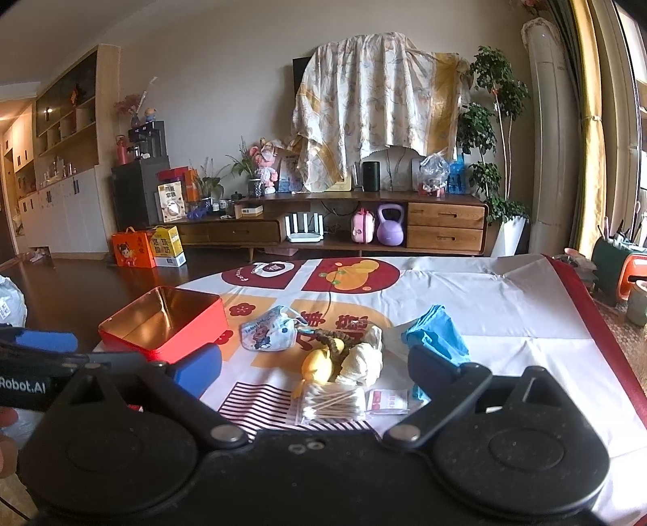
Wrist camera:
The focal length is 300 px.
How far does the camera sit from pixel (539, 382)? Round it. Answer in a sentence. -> Pixel (539, 382) is at a depth of 7 cm.
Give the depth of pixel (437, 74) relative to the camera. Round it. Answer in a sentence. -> Measured from the camera, pixel (437, 74) is 157 cm away.
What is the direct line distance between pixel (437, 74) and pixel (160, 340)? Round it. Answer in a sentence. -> The Euclidean distance from pixel (437, 74) to pixel (160, 340) measures 212 cm.
